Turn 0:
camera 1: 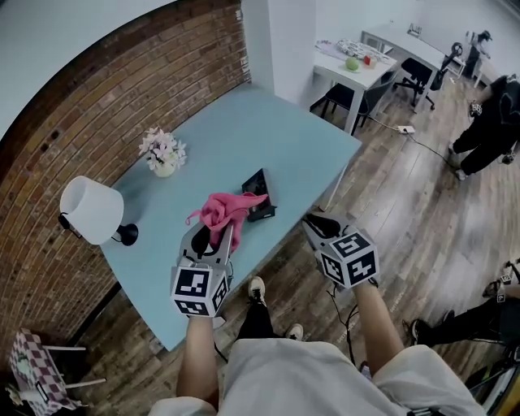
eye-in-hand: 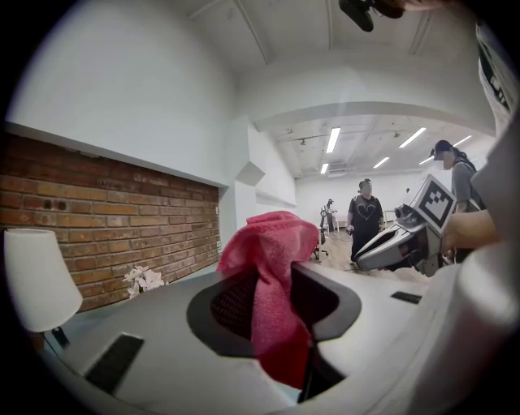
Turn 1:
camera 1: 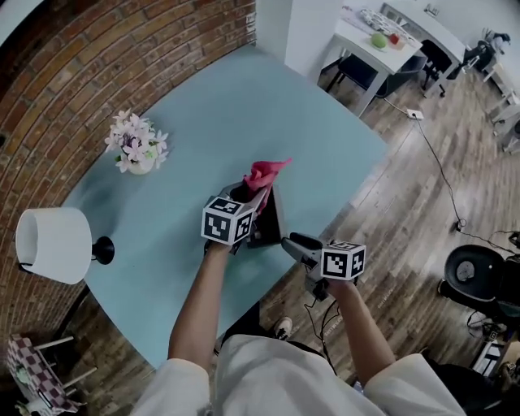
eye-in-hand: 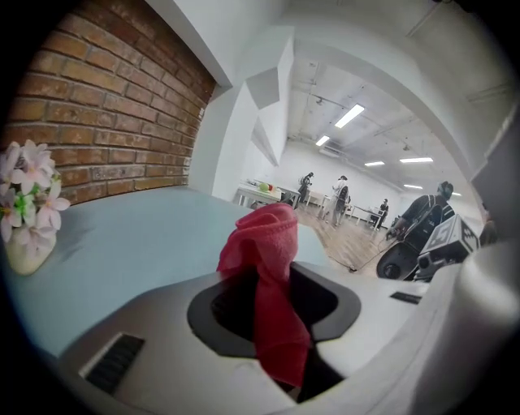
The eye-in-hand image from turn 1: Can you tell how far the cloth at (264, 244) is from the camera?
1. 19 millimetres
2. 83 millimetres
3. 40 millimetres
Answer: 2
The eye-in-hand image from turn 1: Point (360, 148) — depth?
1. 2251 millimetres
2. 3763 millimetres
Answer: 2
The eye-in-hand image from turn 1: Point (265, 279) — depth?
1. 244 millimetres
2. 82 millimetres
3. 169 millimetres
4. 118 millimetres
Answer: 2
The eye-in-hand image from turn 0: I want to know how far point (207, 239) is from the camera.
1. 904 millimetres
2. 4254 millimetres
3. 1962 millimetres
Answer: 1
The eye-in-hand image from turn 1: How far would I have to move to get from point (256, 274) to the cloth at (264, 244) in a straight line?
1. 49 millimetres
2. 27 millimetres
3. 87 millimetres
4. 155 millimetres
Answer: 2
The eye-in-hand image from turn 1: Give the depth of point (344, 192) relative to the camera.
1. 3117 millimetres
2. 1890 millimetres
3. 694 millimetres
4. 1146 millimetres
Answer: 1
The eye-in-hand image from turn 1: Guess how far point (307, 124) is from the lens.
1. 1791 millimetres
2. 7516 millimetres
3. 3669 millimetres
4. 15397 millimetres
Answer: 3
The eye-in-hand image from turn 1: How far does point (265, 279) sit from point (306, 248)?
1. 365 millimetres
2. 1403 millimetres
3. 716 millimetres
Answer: 1
